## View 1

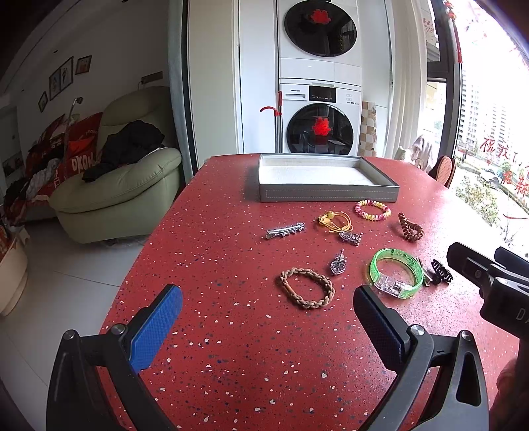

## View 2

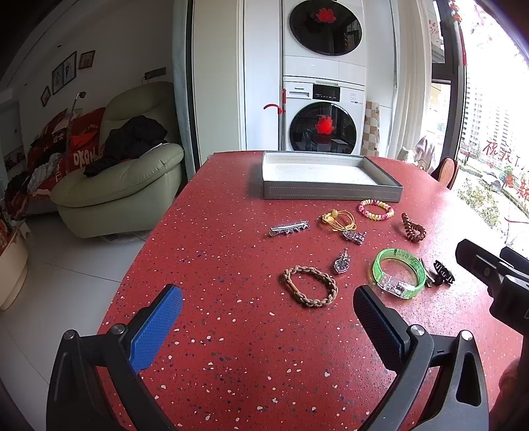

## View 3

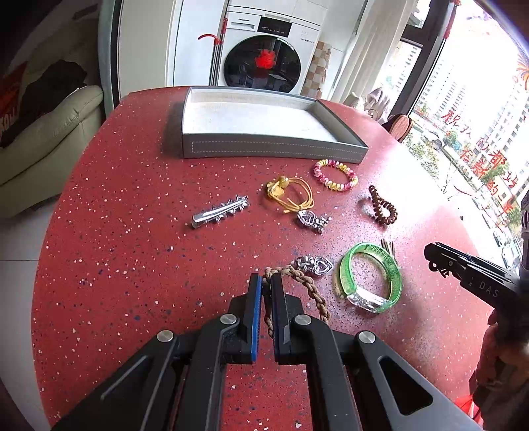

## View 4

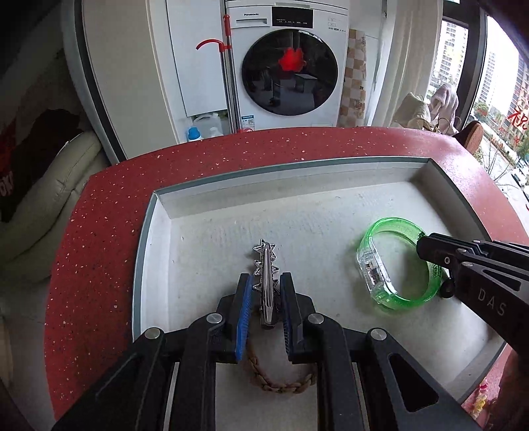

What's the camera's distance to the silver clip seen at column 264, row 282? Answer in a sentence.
Relative to the camera, the silver clip seen at column 264, row 282 sits at a depth of 12.3 cm.
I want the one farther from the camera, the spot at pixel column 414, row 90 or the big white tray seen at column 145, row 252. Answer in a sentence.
Of the spot at pixel column 414, row 90 and the big white tray seen at column 145, row 252, the one farther from the camera is the spot at pixel column 414, row 90.
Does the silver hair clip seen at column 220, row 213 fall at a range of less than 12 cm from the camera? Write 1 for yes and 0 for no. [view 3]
0
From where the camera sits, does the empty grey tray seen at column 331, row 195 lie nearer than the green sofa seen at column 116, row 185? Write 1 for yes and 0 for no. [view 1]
1
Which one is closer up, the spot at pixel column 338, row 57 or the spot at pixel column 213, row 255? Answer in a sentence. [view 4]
Weighing the spot at pixel column 338, row 57 against the spot at pixel column 213, row 255 for camera distance, the nearer is the spot at pixel column 213, row 255.
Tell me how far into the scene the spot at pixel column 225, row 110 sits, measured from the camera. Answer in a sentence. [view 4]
The spot at pixel column 225, row 110 is at a depth of 95.7 cm.
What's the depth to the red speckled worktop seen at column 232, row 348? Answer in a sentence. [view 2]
The camera sees the red speckled worktop seen at column 232, row 348 at a depth of 15.6 cm.
